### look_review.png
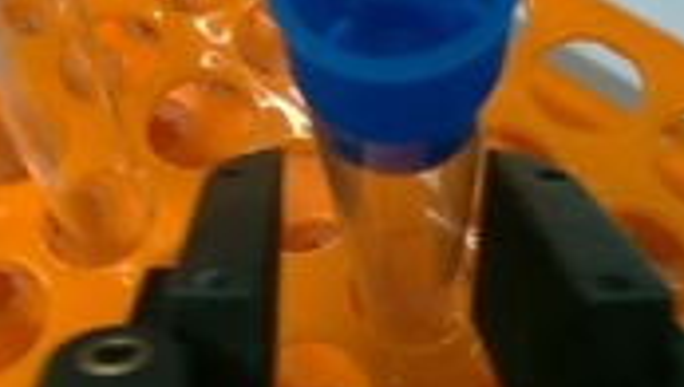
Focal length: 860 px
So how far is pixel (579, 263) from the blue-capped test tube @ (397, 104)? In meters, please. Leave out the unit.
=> 0.032
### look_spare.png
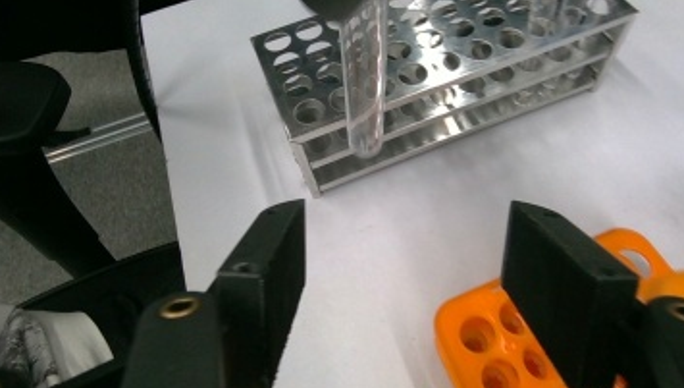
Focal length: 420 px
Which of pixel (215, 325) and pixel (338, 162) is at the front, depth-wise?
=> pixel (215, 325)
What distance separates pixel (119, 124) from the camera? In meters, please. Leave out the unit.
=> 1.315
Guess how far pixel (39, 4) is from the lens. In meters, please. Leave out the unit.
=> 1.143
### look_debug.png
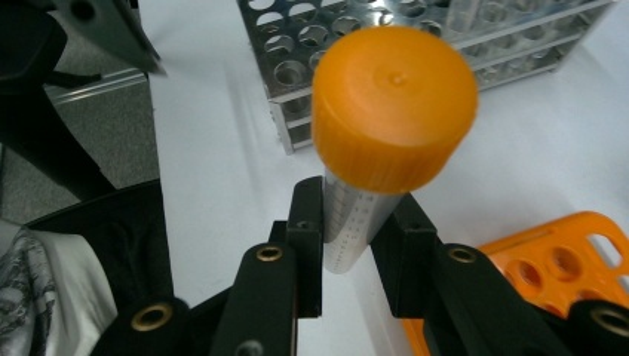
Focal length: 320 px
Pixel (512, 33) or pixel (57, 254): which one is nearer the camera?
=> pixel (512, 33)
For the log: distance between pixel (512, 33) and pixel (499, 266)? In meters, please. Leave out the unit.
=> 0.153
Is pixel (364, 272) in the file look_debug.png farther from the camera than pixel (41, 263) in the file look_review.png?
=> Yes.
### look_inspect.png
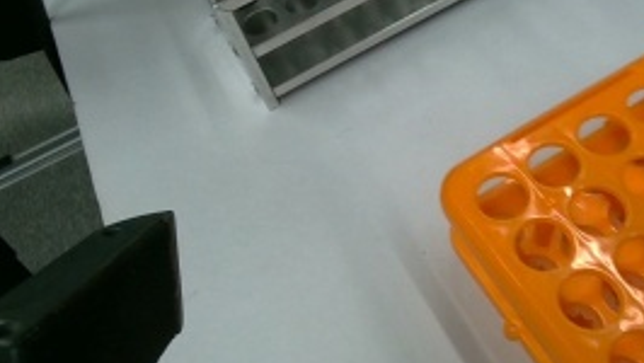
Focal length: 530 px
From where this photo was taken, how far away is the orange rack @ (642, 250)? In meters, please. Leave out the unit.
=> 0.157
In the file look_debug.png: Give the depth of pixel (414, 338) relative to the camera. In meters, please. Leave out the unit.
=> 0.167
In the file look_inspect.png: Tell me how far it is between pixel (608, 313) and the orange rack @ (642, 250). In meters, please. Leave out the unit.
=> 0.025
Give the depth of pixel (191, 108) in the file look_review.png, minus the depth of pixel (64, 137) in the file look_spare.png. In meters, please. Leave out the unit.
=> -1.145
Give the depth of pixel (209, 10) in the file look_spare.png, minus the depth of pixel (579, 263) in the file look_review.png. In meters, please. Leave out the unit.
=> 0.370
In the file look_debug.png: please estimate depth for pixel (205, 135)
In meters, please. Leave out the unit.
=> 0.275
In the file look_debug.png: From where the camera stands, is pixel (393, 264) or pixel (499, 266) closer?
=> pixel (393, 264)
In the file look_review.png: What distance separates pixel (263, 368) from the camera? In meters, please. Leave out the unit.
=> 0.071
